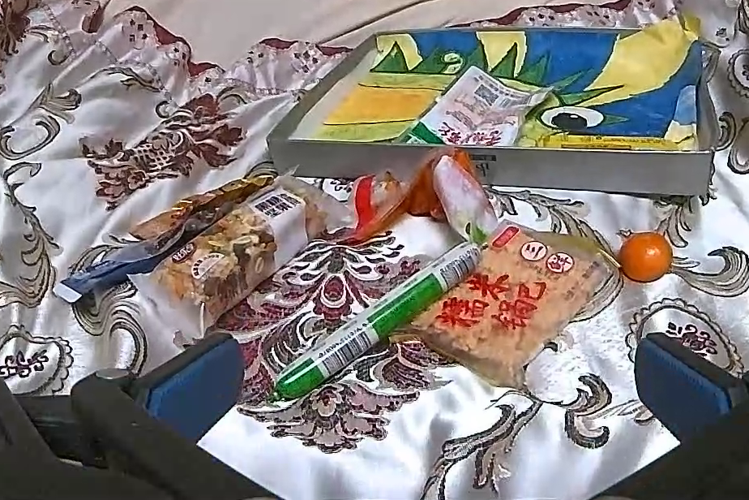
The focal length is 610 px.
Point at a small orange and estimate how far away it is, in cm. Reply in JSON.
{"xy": [645, 253], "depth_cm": 36.0}
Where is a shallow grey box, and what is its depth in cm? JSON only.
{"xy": [641, 172], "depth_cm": 41.4}
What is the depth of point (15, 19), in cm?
56.1
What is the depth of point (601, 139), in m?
0.463
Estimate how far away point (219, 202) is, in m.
0.422
